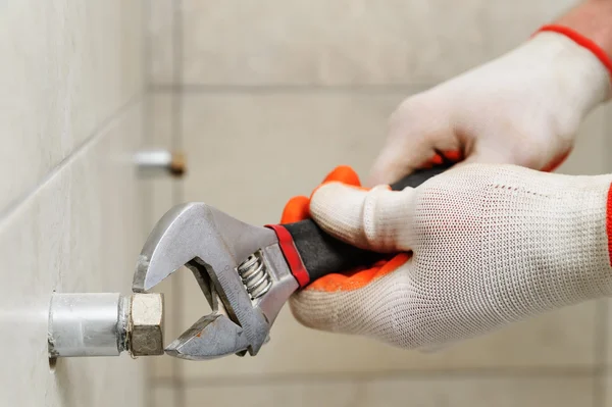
the adjustable wrench @ (243, 271) camera distance: 49.9 centimeters
the white knit glove @ (499, 111) vs the pipe fitting @ (105, 324) closest: the pipe fitting
front-most of the spot at pixel (546, 50), the hexagonal nut @ (146, 324): the hexagonal nut @ (146, 324)
real distance the pipe fitting @ (105, 324) to the white knit glove @ (499, 111): 27.6 centimeters
